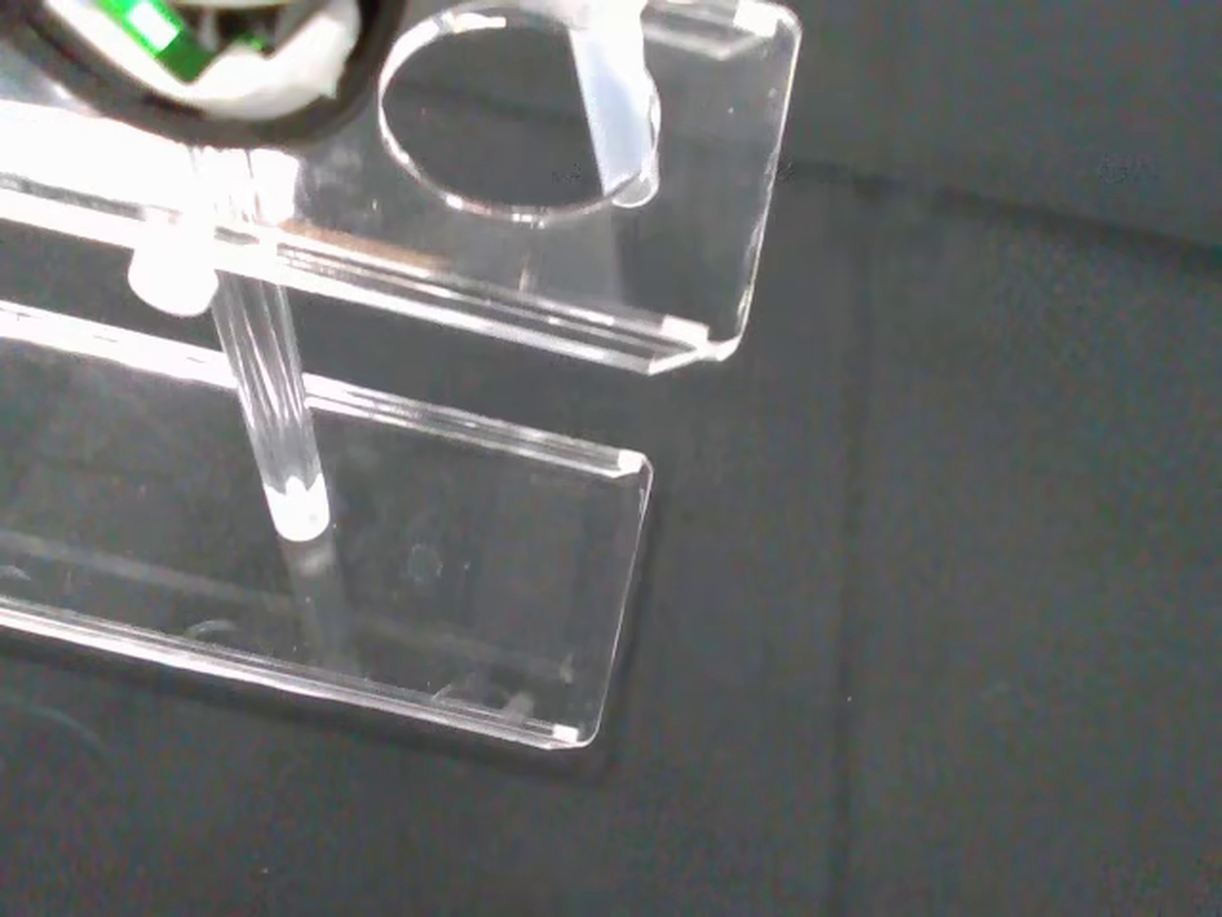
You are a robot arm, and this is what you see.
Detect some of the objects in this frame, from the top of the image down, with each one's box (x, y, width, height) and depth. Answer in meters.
1. clear acrylic rack: [0, 0, 800, 373], 0.430 m
2. clear plastic tube: [558, 0, 101, 206], 0.193 m
3. clear plastic tube: [212, 275, 118, 268], 0.252 m

